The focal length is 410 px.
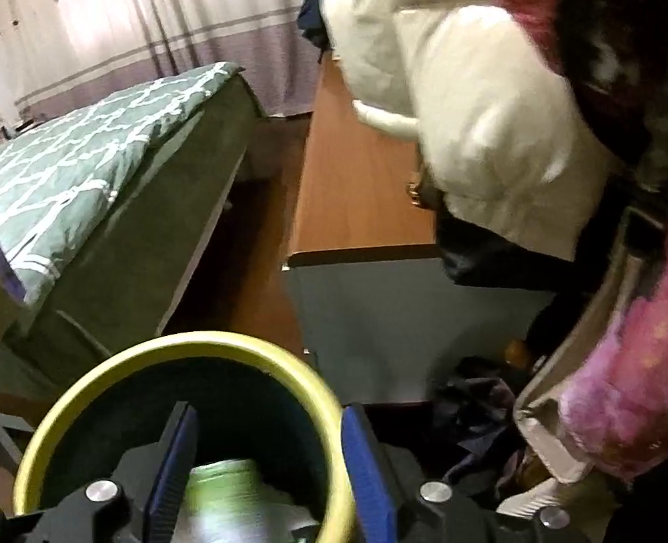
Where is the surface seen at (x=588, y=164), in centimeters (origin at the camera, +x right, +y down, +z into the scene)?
(11.8, -5.1, 15.8)

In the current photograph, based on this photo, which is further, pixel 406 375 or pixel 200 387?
pixel 406 375

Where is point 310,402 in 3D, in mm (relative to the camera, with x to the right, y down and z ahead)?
(-13, 77, 235)

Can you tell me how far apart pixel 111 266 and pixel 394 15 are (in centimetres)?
80.4

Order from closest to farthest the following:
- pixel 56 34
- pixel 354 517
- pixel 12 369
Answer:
pixel 354 517, pixel 12 369, pixel 56 34

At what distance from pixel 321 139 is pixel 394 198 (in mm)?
314

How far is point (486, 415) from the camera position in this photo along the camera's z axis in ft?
1.978

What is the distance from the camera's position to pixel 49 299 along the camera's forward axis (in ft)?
2.016

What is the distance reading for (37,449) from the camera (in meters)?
0.213

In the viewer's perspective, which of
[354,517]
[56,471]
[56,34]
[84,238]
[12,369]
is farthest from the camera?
[56,34]

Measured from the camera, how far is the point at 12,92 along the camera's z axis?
240.4 cm

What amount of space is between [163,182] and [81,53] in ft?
7.647

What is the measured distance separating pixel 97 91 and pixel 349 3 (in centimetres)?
310.3

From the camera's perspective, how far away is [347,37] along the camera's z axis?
0.861 ft

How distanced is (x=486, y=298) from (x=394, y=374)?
0.222 m

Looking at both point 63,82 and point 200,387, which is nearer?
point 200,387

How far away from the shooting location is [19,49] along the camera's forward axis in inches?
86.44

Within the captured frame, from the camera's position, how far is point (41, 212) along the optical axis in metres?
0.819

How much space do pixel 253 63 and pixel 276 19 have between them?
34.6 centimetres

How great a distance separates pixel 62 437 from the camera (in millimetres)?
234

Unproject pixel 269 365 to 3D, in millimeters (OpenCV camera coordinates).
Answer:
(-42, 61, 261)

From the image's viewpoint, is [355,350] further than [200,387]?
Yes

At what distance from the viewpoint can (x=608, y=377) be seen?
0.151m
